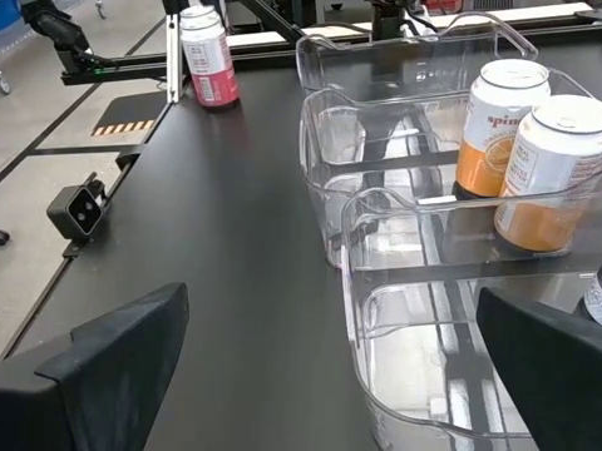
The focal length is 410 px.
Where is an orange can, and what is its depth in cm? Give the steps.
Pixel: (511, 87)
Endpoints: (461, 185), (526, 60)
Size in the image = √((526 − 461)² + (185 − 60)²) = 141 px
Actual size ≈ 12.7 cm
Depth = focal length × actual size / size in the image = 410 × 12.7 / 141 = 36.9 cm
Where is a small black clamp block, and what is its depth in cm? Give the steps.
Pixel: (75, 212)
Endpoints: (63, 188), (98, 223)
Size in the image = √((98 − 63)² + (223 − 188)²) = 49 px
Actual size ≈ 5.4 cm
Depth = focal length × actual size / size in the image = 410 × 5.4 / 49 = 45.2 cm
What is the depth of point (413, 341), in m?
0.320
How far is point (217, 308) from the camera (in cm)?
36.9
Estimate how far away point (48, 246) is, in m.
1.742
